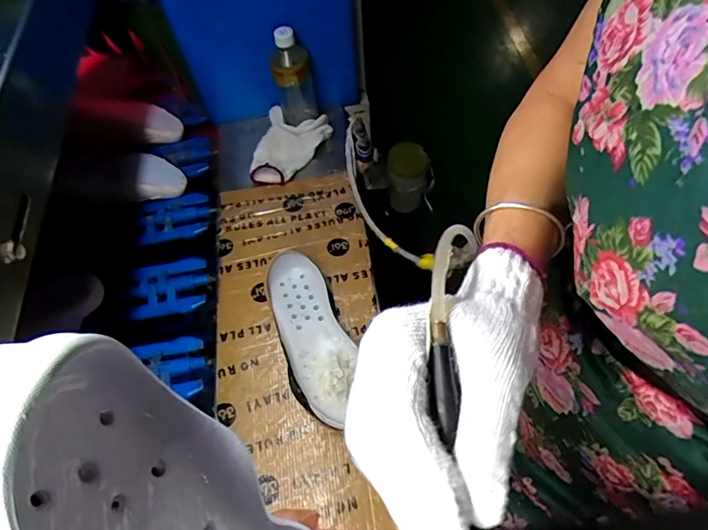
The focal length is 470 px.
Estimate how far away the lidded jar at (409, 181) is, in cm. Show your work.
Opposite edges: (404, 141), (411, 212)
Real size: about 13.2 cm
Apparent size = sqrt((411 - 404)^2 + (212 - 141)^2) = 71 px
Distance = focal length * real size / apparent size = 470 * 13.2 / 71 = 87.4 cm
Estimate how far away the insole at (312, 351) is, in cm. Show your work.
Opposite edges: (271, 263), (345, 418)
Real size: about 22.9 cm
Apparent size = sqrt((345 - 271)^2 + (418 - 263)^2) = 172 px
Distance = focal length * real size / apparent size = 470 * 22.9 / 172 = 62.6 cm
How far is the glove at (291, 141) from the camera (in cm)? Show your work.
Opposite edges: (252, 180), (327, 115)
Real size: about 16.2 cm
Apparent size = sqrt((327 - 252)^2 + (180 - 115)^2) = 99 px
Distance = focal length * real size / apparent size = 470 * 16.2 / 99 = 76.9 cm
